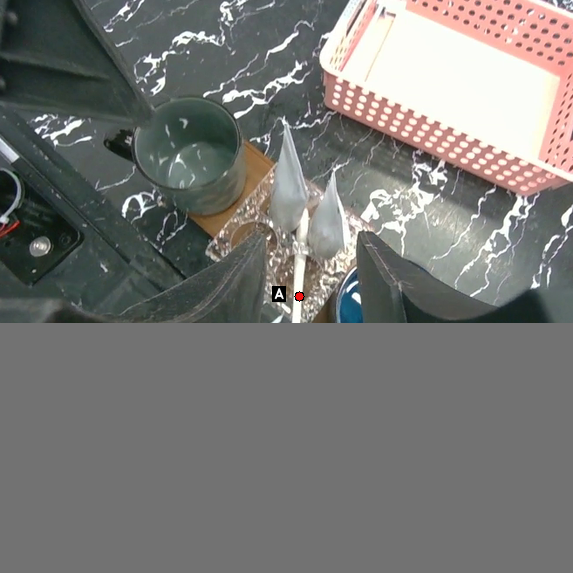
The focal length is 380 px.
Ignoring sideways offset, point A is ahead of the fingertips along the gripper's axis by 4.0 centimeters.
